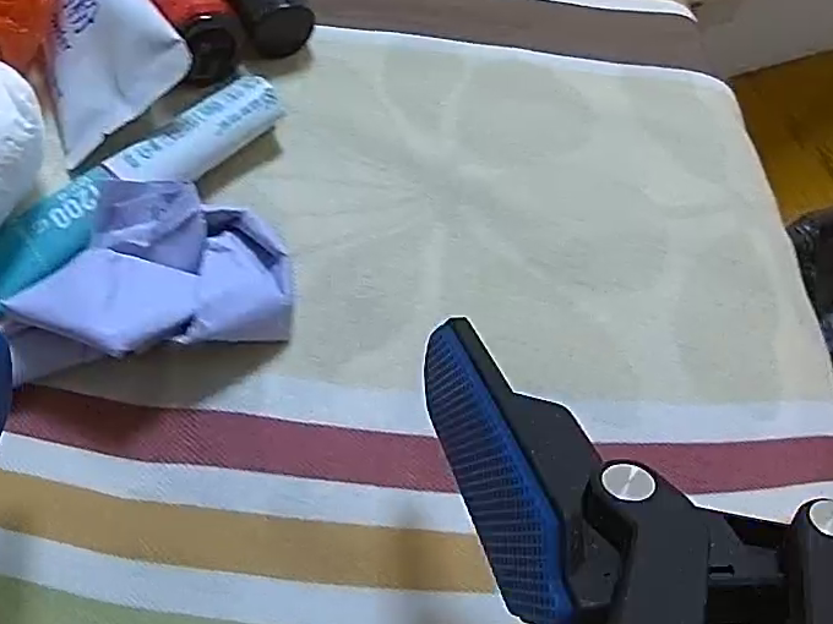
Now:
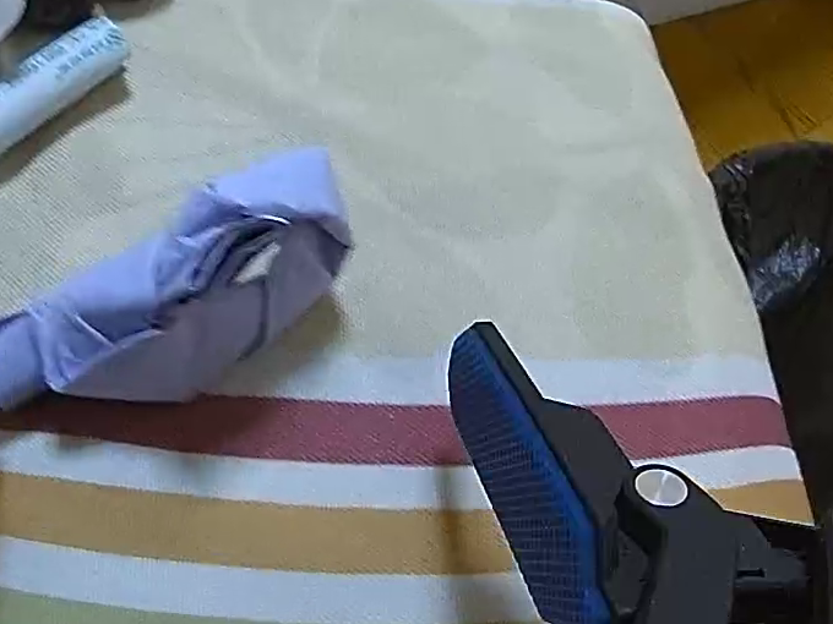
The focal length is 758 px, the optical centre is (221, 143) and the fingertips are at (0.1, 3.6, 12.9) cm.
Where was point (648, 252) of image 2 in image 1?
[743, 307]
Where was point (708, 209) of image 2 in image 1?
[791, 269]
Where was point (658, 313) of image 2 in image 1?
[752, 362]
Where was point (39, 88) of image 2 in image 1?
[201, 143]
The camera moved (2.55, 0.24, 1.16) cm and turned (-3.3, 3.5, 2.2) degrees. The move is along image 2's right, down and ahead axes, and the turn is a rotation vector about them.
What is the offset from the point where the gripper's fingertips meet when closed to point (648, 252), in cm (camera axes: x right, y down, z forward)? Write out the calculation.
In image 1: (743, 307)
Lens distortion: too large to triangulate
Estimated depth ≈ 15.2 cm
Right of the camera ≈ 9.8 cm
Down from the camera ≈ 2.5 cm
Offset = (right, down, depth) - fingertips = (9.8, 2.5, 15.2) - (0.1, 3.6, 12.9) = (9.7, -1.1, 2.3) cm
Is that point where the fingertips would close? no
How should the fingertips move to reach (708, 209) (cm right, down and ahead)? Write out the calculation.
In image 1: (791, 269)
Lens distortion: too large to triangulate
Estimated depth ≈ 16.2 cm
Right of the camera ≈ 12.3 cm
Down from the camera ≈ 1.7 cm
Offset = (right, down, depth) - fingertips = (12.3, 1.7, 16.2) - (0.1, 3.6, 12.9) = (12.2, -1.9, 3.3) cm
Is that point where the fingertips would close? no
